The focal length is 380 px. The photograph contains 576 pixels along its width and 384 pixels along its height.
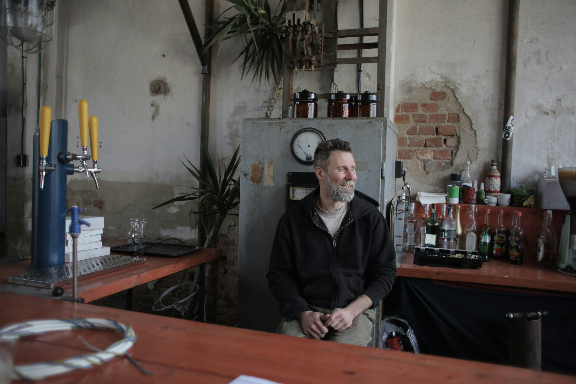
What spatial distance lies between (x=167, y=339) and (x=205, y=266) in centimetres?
129

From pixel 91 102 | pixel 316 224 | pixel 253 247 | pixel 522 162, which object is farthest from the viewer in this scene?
pixel 91 102

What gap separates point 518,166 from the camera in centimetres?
271

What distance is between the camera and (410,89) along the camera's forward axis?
9.60ft

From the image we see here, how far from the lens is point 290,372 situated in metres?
0.81

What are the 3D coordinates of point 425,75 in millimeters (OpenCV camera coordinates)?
(1053, -892, 2895)

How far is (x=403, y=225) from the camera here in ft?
8.64

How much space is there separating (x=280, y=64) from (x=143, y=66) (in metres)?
1.41

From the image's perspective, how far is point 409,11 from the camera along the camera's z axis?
292 centimetres

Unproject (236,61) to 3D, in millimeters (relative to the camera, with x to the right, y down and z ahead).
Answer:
(-443, -1121, 3260)

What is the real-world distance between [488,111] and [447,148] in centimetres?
37

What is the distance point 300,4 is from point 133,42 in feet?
6.04

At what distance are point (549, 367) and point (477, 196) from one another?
45.1 inches

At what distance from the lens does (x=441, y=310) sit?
215 cm

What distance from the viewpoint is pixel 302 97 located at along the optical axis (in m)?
2.29

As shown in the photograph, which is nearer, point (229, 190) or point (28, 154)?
point (229, 190)

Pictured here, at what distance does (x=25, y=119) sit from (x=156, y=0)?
6.16 feet

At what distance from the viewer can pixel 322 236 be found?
1895 mm

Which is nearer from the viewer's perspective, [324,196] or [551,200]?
[324,196]

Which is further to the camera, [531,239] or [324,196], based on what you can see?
[531,239]

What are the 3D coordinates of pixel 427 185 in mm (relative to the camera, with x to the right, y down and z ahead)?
(1062, -48, 2896)

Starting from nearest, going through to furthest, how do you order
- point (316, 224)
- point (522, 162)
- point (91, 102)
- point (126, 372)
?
point (126, 372) < point (316, 224) < point (522, 162) < point (91, 102)

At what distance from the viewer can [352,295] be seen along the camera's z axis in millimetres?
1822
